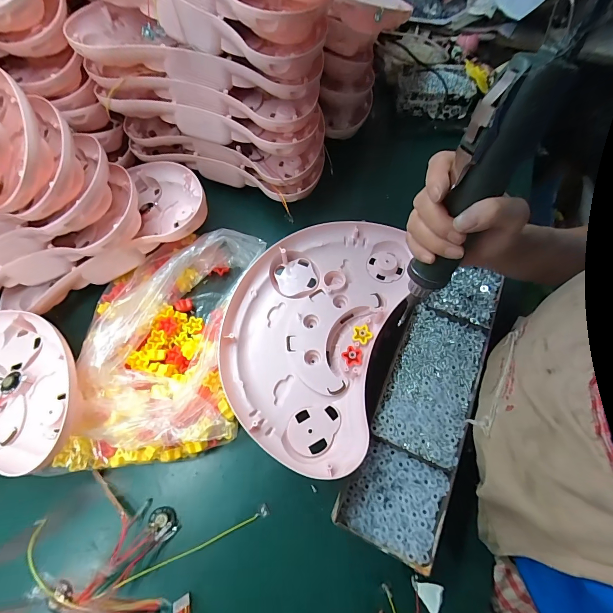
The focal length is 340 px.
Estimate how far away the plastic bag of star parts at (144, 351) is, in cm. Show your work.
Edge pixels: (173, 243), (172, 462)
Actual span across the line of sight ≈ 29.6 cm
Apparent span = sqrt((173 - 172)^2 + (462 - 243)^2) = 219 px
Depth = focal length * actual span / apparent span = 340 * 29.6 / 219 = 46.0 cm
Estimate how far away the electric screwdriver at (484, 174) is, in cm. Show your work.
Edge pixels: (563, 56), (399, 325)
Actual span across the line of sight ≈ 26.8 cm
Apparent span = sqrt((563 - 399)^2 + (325 - 56)^2) = 315 px
Depth = focal length * actual span / apparent span = 340 * 26.8 / 315 = 28.9 cm
